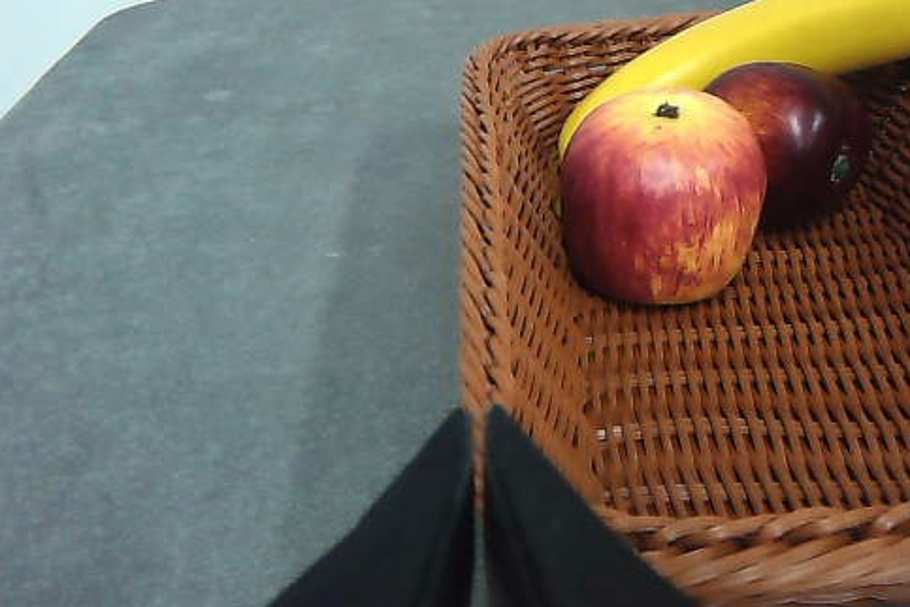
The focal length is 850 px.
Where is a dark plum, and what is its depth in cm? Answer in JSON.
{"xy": [799, 134], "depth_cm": 31.5}
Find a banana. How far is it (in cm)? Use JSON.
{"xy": [805, 17], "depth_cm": 34.5}
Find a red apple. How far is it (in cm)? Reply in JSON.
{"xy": [664, 195], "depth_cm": 27.3}
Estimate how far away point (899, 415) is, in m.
0.262
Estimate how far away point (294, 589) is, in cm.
7.8
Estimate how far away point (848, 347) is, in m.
0.288
